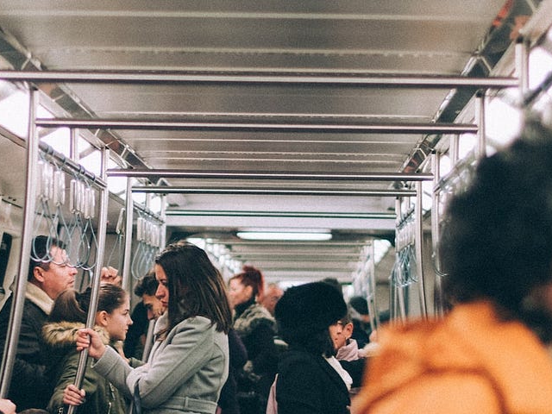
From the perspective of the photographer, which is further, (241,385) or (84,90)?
(241,385)

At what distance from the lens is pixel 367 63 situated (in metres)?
4.23

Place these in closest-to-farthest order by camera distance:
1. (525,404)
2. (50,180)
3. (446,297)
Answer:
(525,404) → (446,297) → (50,180)

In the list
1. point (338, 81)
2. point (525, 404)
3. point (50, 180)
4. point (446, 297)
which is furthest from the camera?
point (50, 180)

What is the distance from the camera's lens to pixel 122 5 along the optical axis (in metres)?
3.38

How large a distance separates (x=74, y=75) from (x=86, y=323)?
2141 millimetres

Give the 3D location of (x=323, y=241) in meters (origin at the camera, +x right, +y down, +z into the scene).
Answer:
(0.53, 0.40, 11.51)

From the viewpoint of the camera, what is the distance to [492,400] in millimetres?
1091

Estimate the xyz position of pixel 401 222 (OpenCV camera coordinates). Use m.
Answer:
(0.92, 0.12, 7.45)

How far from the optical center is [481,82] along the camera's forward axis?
3.36m

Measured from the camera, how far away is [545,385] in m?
1.11

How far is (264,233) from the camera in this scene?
918 centimetres

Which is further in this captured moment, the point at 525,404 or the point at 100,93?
the point at 100,93

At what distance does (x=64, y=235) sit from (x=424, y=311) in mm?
2458

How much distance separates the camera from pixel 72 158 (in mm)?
5082

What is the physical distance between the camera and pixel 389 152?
21.0 ft

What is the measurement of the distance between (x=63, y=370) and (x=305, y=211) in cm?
467

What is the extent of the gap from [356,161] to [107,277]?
1854mm

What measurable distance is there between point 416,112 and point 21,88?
203cm

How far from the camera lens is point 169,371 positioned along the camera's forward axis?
3.66 m

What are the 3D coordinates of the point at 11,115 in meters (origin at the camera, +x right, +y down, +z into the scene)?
(-1.31, -0.46, 4.78)

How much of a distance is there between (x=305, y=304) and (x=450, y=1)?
1259 millimetres

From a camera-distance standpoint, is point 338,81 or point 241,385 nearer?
point 338,81
